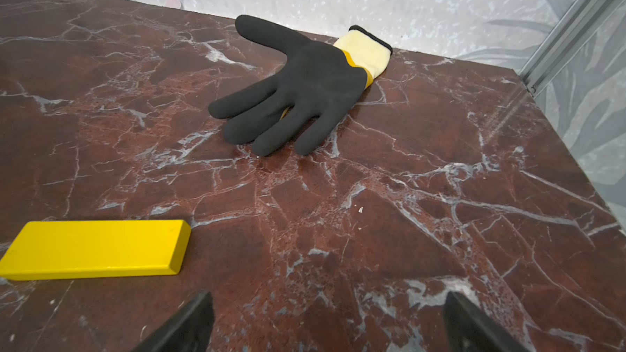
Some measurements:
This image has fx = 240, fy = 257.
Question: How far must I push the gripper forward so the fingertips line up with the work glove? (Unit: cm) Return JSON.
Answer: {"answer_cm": 19.2}

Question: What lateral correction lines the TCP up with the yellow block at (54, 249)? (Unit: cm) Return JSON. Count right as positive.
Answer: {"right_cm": -16.6}

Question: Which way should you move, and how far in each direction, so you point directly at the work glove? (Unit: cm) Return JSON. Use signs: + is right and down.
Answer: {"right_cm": -1.3, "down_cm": -4.8}

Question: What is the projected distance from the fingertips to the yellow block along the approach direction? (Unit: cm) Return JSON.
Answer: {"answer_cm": 4.2}

